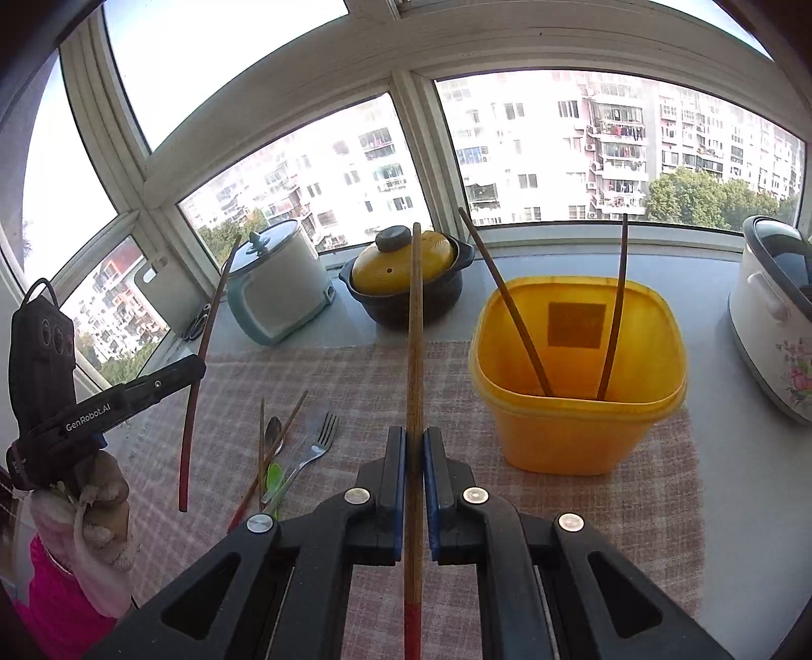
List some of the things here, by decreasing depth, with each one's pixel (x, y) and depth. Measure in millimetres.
white cutting board: [167, 289], 642 mm
white electric cooker: [278, 282], 459 mm
black pot yellow lid: [383, 268], 388 mm
metal spoon: [273, 427], 375 mm
silver fork: [323, 443], 349 mm
green spoon: [275, 473], 330 mm
yellow plastic container: [568, 319], 235 mm
checkered tablecloth: [649, 507], 191 mm

